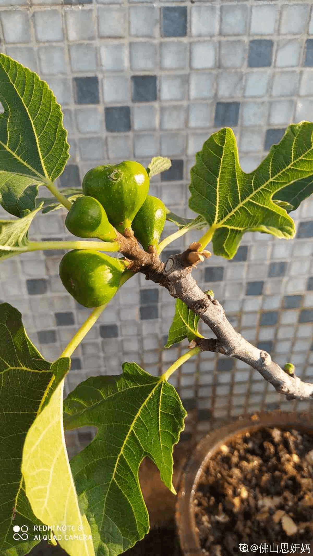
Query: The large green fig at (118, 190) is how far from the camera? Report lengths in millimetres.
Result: Roughly 333 millimetres.
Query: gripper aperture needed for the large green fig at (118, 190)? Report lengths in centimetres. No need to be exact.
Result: I'd say 3 centimetres.
